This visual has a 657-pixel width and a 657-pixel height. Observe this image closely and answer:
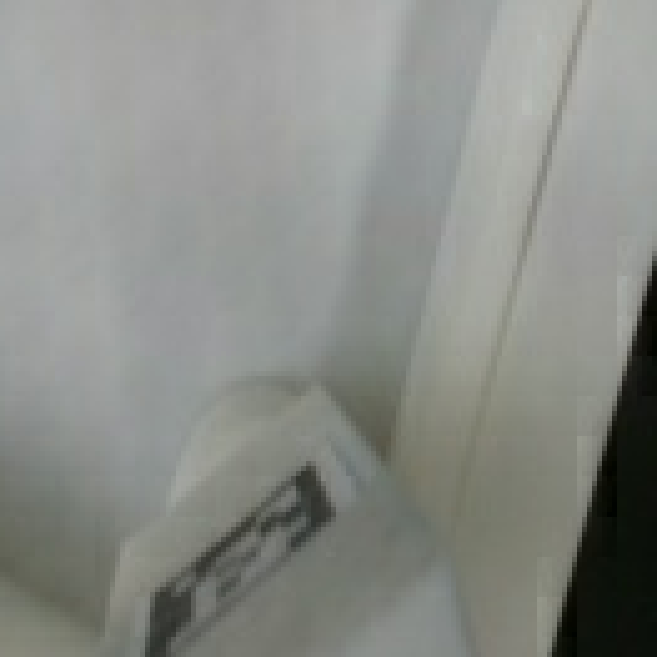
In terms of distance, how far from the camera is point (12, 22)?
13.8cm

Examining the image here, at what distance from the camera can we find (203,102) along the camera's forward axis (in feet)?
0.468

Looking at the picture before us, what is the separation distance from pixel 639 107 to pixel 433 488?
0.159ft

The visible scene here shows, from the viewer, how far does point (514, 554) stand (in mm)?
129

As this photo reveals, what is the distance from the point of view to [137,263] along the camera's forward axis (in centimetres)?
14.3

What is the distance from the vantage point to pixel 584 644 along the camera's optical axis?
0.160 metres

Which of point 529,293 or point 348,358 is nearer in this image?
point 529,293

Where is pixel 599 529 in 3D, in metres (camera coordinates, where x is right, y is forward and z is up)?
(0.055, 0.159, -0.023)

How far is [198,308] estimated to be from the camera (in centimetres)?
14.4

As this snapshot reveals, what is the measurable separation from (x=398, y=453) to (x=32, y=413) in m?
0.064

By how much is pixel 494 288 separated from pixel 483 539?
2.3cm

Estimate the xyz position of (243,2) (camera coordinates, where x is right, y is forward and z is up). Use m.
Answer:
(-0.015, 0.142, 0.033)

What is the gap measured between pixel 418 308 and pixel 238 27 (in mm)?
44

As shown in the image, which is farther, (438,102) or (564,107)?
(438,102)

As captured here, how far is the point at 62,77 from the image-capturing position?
140 millimetres

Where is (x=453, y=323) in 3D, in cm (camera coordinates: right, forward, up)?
(2.1, 12.8, 0.0)

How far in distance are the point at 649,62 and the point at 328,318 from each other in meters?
0.061

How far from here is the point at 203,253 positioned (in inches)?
5.66

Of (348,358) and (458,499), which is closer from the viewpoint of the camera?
(458,499)

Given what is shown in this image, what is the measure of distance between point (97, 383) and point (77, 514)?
1.3cm

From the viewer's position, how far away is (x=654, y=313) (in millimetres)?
157
